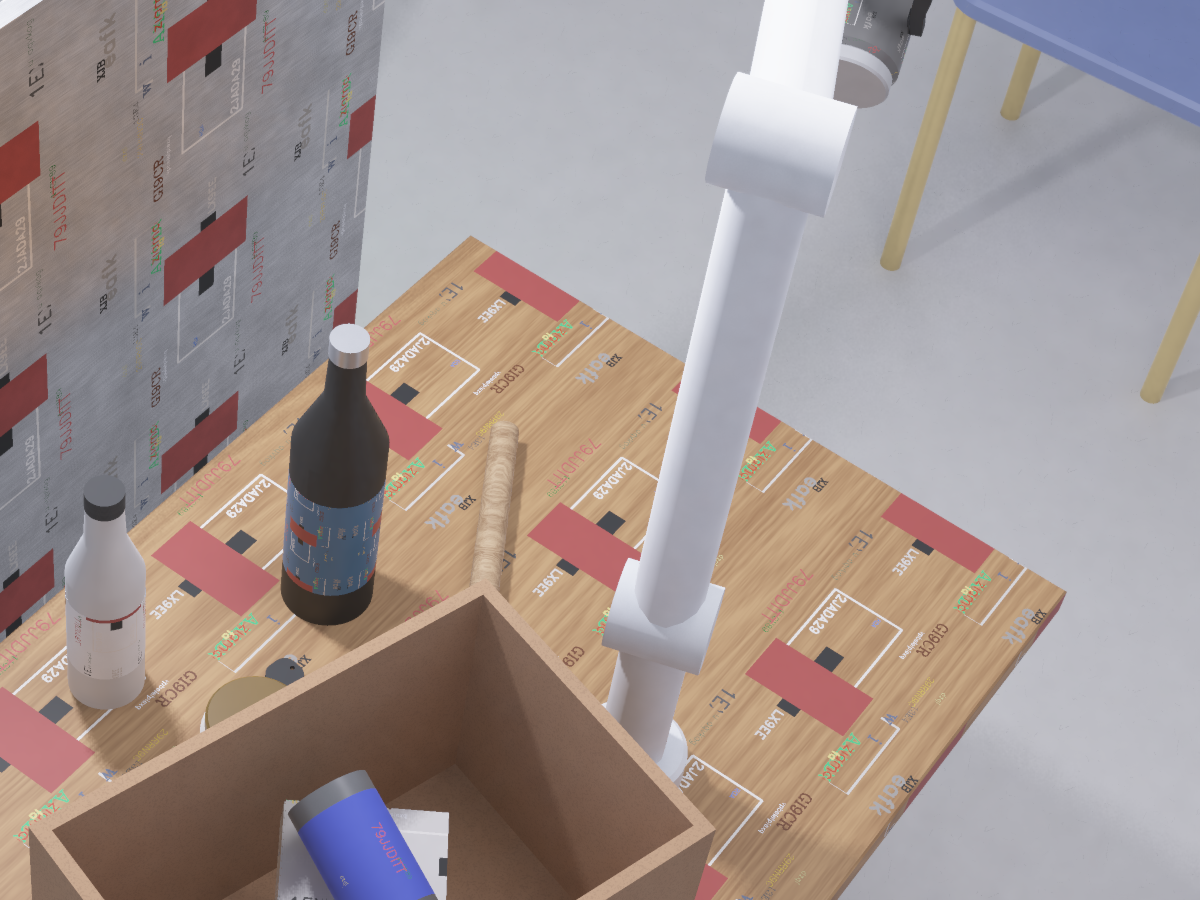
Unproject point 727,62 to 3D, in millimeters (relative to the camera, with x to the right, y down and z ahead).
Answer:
(179, -544, 3673)

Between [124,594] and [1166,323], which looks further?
[1166,323]

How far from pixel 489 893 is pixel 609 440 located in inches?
18.96

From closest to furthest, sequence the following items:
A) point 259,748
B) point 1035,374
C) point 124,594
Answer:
point 259,748, point 124,594, point 1035,374

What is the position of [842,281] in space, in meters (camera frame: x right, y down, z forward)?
(0.316, -0.220, 3.412)

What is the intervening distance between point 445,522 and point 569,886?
14.72 inches

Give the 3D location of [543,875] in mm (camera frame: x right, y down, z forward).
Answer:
(-43, 325, 2001)

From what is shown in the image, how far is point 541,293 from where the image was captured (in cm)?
241.6

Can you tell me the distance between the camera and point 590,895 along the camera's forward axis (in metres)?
1.741

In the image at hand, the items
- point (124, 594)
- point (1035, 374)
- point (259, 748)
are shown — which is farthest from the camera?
point (1035, 374)

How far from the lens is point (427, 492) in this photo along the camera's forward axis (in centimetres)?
224.0

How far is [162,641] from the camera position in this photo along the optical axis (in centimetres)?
210.0

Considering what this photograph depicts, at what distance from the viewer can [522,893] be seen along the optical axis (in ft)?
6.521

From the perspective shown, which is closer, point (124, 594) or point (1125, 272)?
point (124, 594)

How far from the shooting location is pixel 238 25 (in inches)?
84.80

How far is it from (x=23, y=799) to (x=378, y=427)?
39.0 centimetres

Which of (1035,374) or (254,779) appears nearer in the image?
(254,779)

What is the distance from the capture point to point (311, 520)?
6.685 feet

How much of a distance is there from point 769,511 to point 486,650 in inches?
16.88

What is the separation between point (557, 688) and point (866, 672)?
0.401 metres

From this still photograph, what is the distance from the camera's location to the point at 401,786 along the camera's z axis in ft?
6.629

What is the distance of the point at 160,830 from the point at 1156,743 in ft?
4.920

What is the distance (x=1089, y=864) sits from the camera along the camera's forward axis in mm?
2860
